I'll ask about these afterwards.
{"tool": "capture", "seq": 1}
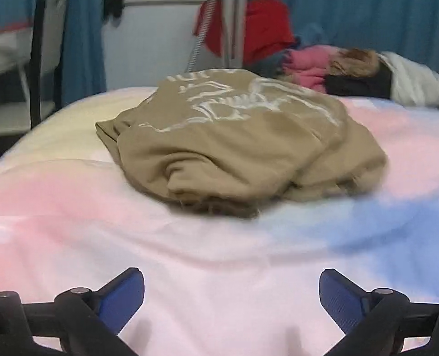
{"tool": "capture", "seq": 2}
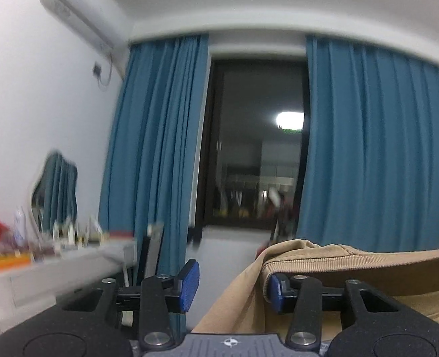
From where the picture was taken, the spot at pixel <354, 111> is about 1.52 m away.
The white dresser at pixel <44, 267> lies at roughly 0.89 m from the camera.
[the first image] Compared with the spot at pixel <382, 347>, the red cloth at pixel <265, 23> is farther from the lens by 1.15 m.
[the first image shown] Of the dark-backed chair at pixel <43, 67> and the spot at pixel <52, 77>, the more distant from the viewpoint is the spot at pixel <52, 77>.
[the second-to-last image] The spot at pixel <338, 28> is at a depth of 1.44 m.
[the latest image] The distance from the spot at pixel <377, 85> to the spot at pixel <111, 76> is 2.11 m.
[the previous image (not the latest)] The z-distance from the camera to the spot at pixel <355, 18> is 1.42 m.
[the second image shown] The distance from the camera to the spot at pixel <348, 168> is 1.51 m.
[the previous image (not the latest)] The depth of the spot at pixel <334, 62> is 1.23 m.
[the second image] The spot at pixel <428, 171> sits 1.38 m from the camera.
